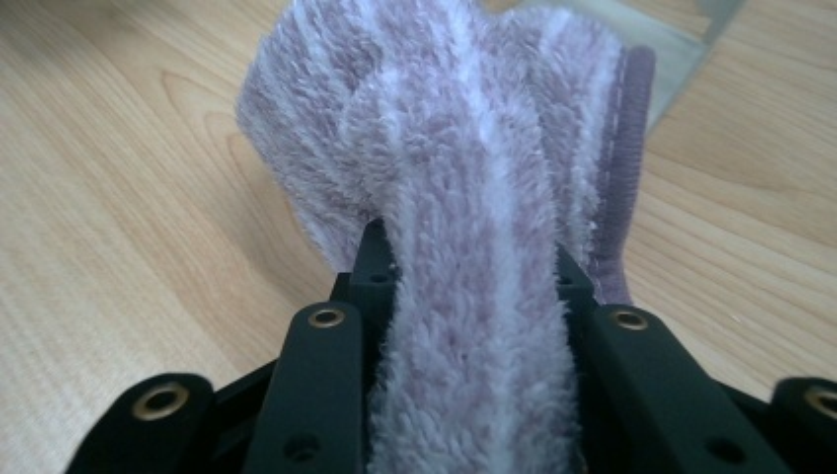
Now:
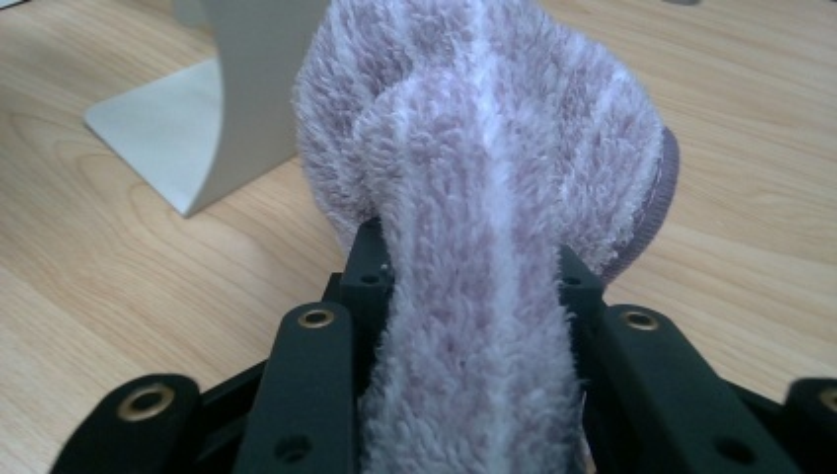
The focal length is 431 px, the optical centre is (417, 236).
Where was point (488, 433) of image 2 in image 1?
moved
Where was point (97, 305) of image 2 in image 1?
[248, 338]
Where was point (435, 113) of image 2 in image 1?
moved
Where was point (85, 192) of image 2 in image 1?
[237, 181]
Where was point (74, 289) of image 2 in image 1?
[222, 311]
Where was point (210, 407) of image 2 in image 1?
on the gripper
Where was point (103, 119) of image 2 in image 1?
hidden
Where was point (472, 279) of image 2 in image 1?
moved
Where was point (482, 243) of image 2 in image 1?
moved
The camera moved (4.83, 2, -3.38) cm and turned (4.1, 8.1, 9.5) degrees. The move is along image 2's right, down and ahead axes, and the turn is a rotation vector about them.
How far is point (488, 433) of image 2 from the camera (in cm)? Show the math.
Same point in image 1: it moved, so can't triangulate
Depth by eye ≈ 6.2 cm
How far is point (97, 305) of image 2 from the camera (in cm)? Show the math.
Same point in image 1: (248, 338)
Lens distortion: small
With the camera's turn undone = (248, 338) rotated by (-4.1, -8.1, -9.5) degrees = (193, 414)
Shift in y = 414 - 305 = 109 px
Pixels from centre = 414 - 236 = 178 px
Depth = (focal length · move down - pixels from centre · move ahead) / shift = (431 · 2 - 178 · (-3.38)) / 109 = (862 - (-601.64)) / 109 = 1463.64 / 109 = 13.4 cm
